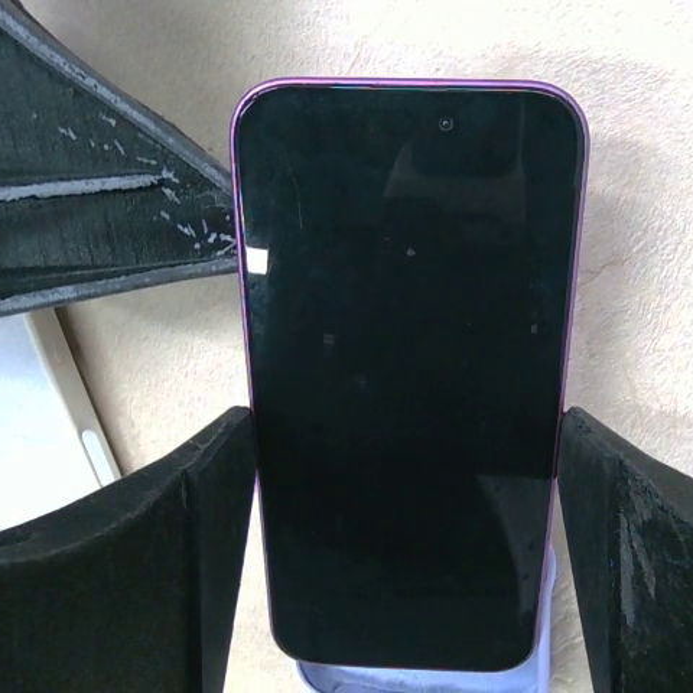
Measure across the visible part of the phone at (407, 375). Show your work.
Real size: about 6.9 cm
Endpoints: (248, 373), (563, 377)
Size in pixels = sqrt((563 - 248)^2 + (377 - 373)^2) = 315 px
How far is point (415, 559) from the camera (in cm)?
15.2
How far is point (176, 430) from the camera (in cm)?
19.6
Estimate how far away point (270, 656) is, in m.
0.200
